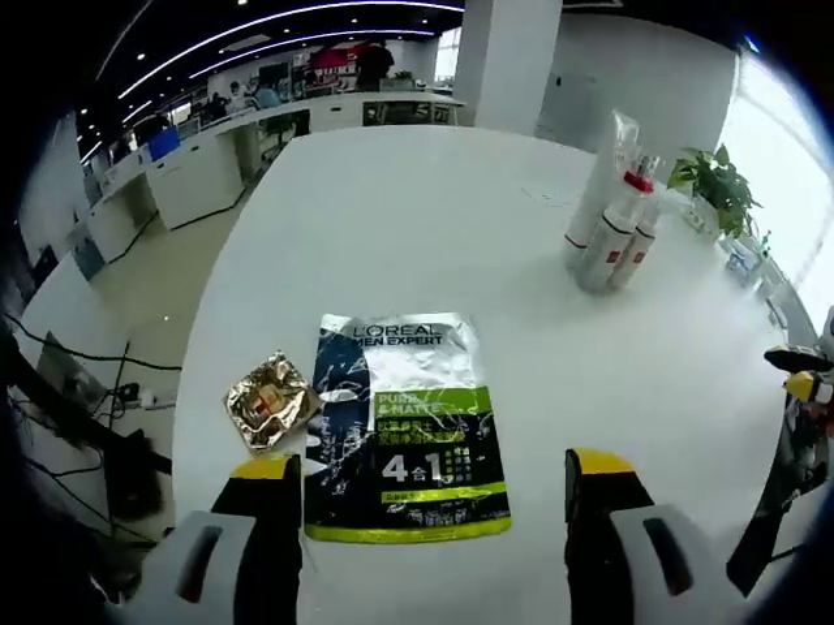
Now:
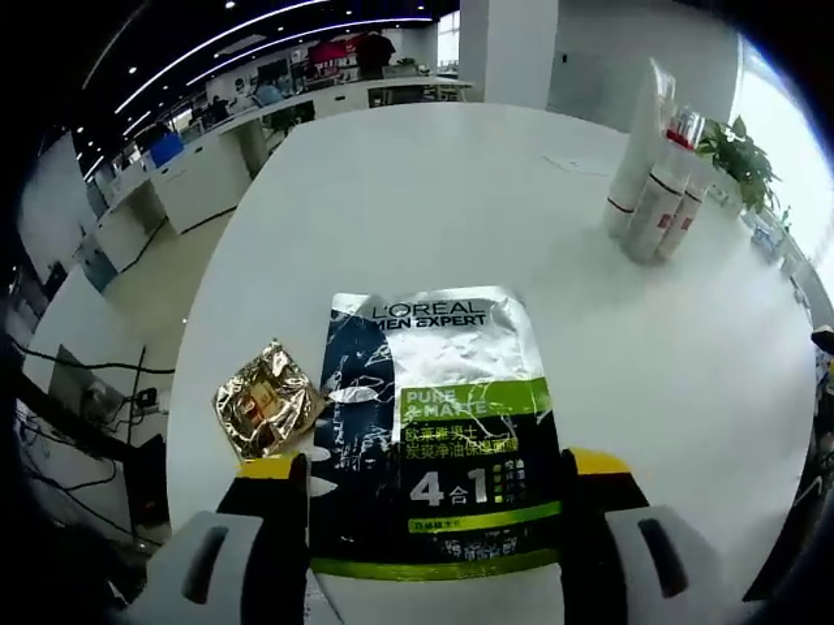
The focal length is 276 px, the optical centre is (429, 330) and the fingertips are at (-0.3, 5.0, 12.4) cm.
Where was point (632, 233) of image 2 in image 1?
[585, 266]
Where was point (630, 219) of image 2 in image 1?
[583, 253]
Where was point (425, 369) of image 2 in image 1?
[393, 377]
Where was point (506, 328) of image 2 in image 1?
[458, 347]
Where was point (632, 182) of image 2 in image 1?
[588, 221]
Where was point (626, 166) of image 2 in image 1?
[583, 205]
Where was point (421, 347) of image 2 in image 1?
[391, 360]
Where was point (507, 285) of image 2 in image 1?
[464, 311]
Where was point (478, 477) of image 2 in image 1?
[434, 460]
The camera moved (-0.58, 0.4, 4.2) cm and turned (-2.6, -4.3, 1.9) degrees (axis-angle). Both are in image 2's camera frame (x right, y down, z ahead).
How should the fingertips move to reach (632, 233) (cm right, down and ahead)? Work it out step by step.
Match in image 1: (585, 266)
Lens distortion: too large to triangulate
Estimated depth ≈ 18.3 cm
Right of the camera ≈ 17.9 cm
Down from the camera ≈ -8.5 cm
Offset = (right, down, depth) - fingertips = (17.9, -8.5, 18.3) - (-0.3, 5.0, 12.4) = (18.2, -13.5, 5.9) cm
Would closing now pinch that exact spot? no
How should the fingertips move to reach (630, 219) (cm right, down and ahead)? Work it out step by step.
Match in image 1: (583, 253)
Lens distortion: too large to triangulate
Estimated depth ≈ 18.0 cm
Right of the camera ≈ 17.6 cm
Down from the camera ≈ -9.7 cm
Offset = (right, down, depth) - fingertips = (17.6, -9.7, 18.0) - (-0.3, 5.0, 12.4) = (17.9, -14.7, 5.6) cm
Would closing now pinch that exact spot? no
